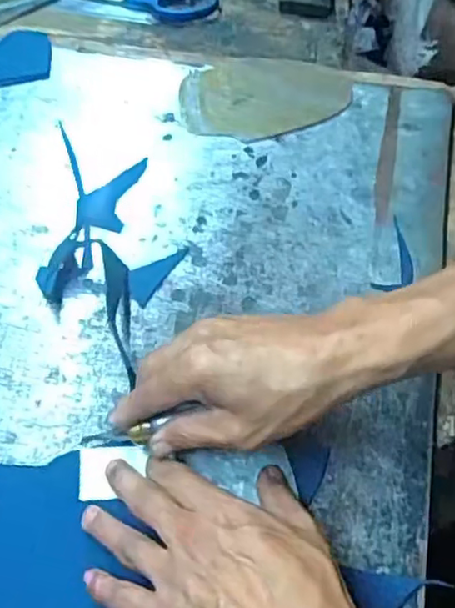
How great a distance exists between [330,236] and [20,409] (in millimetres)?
257

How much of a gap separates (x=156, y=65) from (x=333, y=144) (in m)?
0.184

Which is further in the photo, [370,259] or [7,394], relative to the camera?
[370,259]

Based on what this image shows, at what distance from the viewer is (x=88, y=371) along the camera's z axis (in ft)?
1.457

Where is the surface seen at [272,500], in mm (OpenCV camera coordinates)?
(25, 112, 376)

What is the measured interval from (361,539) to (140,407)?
155 mm

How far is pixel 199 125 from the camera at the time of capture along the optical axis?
54.8cm

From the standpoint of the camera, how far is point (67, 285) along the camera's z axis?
47.5 centimetres

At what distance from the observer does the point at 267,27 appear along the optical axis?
2.119 ft

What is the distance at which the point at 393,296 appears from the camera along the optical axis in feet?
1.160

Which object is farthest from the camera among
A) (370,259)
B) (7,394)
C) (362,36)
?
(362,36)

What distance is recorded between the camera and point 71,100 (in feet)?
1.833

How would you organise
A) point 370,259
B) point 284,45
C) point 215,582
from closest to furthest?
point 215,582 → point 370,259 → point 284,45

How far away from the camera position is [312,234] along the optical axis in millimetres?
497

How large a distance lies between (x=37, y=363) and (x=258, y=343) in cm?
17.7

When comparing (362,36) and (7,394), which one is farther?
(362,36)

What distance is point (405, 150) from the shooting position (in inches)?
20.74

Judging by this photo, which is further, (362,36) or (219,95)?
(362,36)

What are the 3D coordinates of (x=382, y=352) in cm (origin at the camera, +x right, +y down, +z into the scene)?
(7.9, 2.5, 33.6)

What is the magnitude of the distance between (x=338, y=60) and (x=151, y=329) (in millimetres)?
350

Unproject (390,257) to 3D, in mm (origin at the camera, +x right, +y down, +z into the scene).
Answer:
(121, -35, 485)

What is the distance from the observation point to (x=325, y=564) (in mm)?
315

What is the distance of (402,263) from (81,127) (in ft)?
0.942
